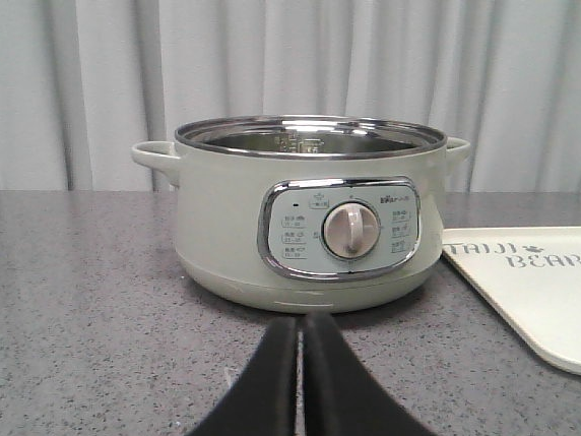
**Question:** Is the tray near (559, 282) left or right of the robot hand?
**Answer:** The tray near (559, 282)? right.

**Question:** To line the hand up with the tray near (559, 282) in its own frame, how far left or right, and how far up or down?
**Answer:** Go 247 millimeters to the right and 152 millimeters down.

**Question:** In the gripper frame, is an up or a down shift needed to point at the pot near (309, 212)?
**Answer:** For pointing at the pot near (309, 212), the required vertical shift in the tool frame is down.

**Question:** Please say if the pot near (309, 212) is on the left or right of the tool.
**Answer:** It's right for the pot near (309, 212).

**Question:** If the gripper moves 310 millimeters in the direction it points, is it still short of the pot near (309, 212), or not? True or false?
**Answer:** False.

